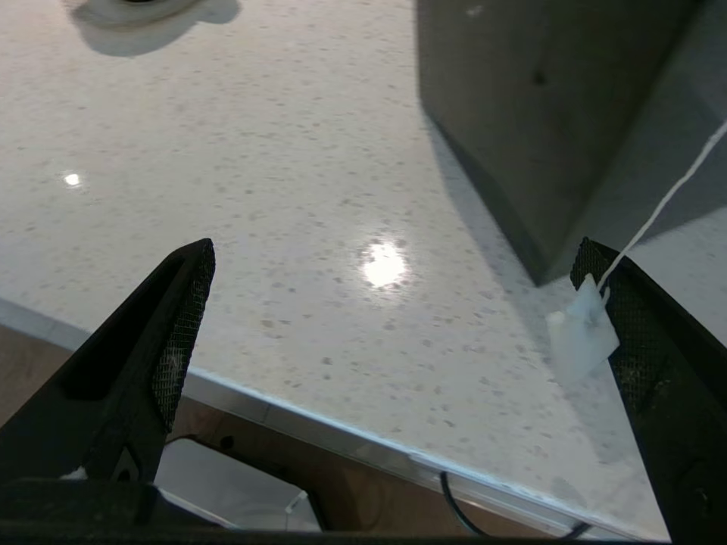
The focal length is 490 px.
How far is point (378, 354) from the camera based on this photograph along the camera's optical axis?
8.94 inches

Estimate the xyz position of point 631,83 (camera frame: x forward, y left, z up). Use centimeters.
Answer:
(11.4, -6.3, 4.4)

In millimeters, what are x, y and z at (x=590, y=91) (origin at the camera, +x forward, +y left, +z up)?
(130, -60, 48)

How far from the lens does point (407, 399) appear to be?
217mm

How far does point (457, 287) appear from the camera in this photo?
0.235m

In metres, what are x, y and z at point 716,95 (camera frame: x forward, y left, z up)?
(0.122, -0.088, 0.044)

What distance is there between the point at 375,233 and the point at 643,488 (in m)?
0.159

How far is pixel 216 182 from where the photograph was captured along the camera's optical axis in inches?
10.88

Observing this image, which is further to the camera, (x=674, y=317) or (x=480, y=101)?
(x=480, y=101)

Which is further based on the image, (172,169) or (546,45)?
(172,169)

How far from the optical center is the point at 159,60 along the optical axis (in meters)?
0.320

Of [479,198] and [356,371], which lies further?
[479,198]

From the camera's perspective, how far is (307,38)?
1.020ft

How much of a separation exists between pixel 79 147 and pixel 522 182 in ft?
0.861

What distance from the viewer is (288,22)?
0.319 metres

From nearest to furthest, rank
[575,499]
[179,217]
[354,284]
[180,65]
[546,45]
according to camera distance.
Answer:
[546,45] → [575,499] → [354,284] → [179,217] → [180,65]

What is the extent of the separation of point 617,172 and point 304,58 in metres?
0.223

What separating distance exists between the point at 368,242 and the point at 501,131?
87 millimetres

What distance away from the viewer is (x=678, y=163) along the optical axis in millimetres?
151

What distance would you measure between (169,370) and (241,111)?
236mm

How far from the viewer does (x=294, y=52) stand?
0.308m

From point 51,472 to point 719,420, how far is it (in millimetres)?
93

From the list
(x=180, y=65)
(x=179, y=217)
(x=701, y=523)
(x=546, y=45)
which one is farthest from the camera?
(x=180, y=65)
